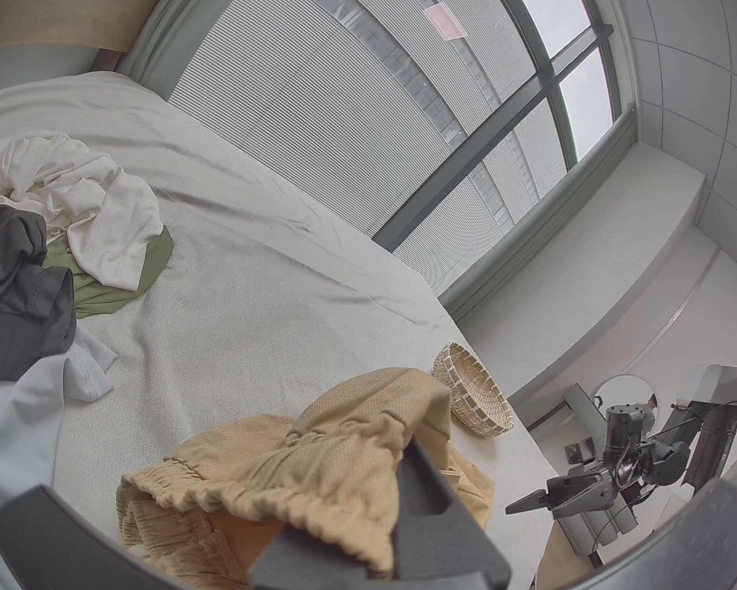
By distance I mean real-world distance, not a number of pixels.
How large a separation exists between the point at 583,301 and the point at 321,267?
194.4 cm

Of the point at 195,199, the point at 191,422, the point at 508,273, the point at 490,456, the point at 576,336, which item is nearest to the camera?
the point at 191,422

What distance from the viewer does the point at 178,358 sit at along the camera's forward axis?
20.4cm

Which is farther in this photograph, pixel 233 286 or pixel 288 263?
pixel 288 263

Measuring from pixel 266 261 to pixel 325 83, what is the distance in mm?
971

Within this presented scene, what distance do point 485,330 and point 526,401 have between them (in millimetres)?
913

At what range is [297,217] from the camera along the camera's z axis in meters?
0.729

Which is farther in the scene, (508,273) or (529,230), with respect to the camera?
(508,273)

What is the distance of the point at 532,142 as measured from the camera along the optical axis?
1275mm

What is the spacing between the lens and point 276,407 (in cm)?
25.2

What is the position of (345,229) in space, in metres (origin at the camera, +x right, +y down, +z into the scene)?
(-0.103, -0.295, 1.083)

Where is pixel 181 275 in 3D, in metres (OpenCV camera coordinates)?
(-0.243, -0.025, 0.273)

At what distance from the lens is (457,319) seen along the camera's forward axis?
1.976m

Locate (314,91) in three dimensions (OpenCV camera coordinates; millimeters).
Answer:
(-242, -894, 875)

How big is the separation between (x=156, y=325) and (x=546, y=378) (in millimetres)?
2491

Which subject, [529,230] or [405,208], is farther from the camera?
[529,230]

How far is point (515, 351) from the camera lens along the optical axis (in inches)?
67.25

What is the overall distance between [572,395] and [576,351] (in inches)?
16.30

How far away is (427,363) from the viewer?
2.082ft

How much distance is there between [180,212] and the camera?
0.336 m

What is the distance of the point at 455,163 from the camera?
127.3 centimetres

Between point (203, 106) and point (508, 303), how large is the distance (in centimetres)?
231.0

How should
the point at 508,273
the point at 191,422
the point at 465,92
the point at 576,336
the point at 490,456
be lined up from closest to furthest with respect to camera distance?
the point at 191,422, the point at 490,456, the point at 465,92, the point at 576,336, the point at 508,273
